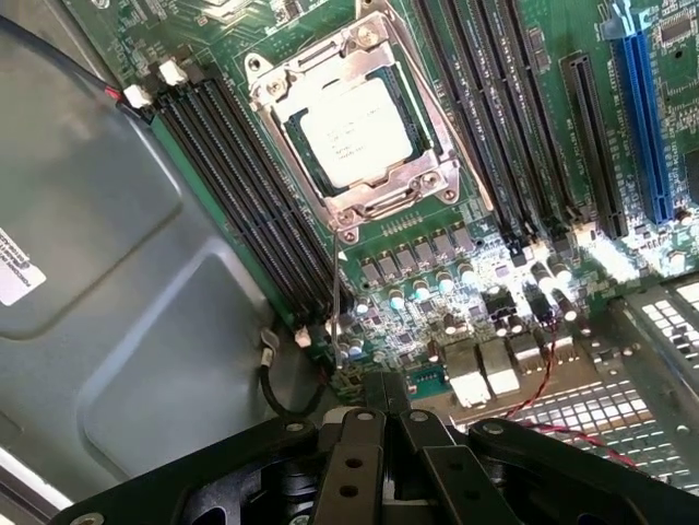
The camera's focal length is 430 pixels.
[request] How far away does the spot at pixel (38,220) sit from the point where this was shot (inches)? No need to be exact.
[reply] 6 in
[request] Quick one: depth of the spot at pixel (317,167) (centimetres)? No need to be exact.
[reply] 21 cm
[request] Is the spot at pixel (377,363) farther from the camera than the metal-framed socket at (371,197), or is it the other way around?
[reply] the spot at pixel (377,363)
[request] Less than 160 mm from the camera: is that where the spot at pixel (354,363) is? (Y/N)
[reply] N
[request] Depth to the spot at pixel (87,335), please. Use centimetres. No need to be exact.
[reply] 14 cm
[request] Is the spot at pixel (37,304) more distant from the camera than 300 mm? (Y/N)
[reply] N
